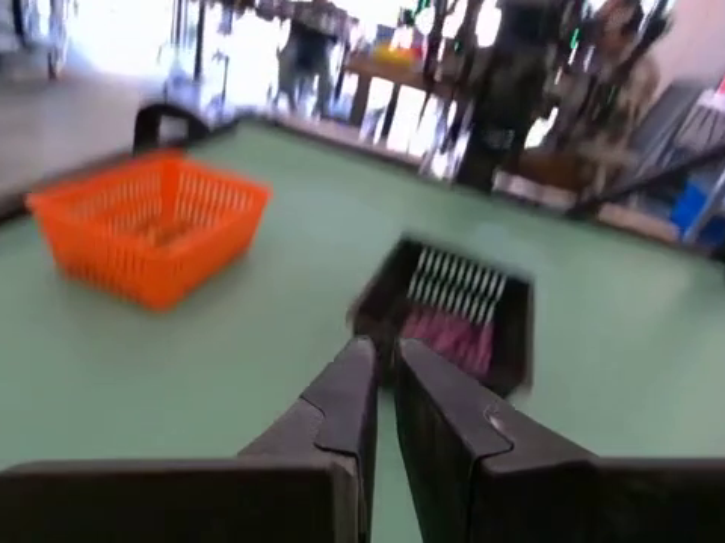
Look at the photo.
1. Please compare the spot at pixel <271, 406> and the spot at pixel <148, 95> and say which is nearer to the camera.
Looking at the spot at pixel <271, 406> and the spot at pixel <148, 95>, what sits nearer the lens is the spot at pixel <271, 406>.
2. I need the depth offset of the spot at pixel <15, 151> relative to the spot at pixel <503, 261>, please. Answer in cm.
The spot at pixel <15, 151> sits deeper in the scene than the spot at pixel <503, 261>, by 157.6cm.
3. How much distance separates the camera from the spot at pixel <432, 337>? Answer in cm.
The estimated depth of the spot at pixel <432, 337> from the camera is 36.6cm.
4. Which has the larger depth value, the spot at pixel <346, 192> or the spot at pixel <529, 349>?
From the camera's viewpoint, the farther of the spot at pixel <346, 192> and the spot at pixel <529, 349> is the spot at pixel <346, 192>.
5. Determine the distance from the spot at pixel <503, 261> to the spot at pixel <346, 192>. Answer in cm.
Measured point to point, the spot at pixel <503, 261> and the spot at pixel <346, 192> are 21.4cm apart.
